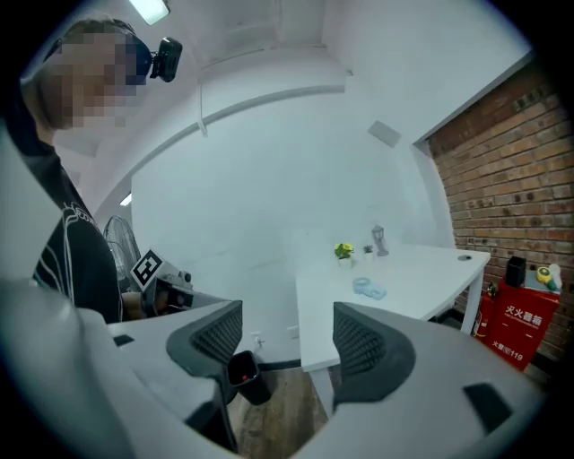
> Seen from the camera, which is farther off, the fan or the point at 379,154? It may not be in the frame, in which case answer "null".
the point at 379,154
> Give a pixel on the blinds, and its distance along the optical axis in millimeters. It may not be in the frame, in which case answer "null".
null
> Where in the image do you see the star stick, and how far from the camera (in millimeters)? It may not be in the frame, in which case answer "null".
null
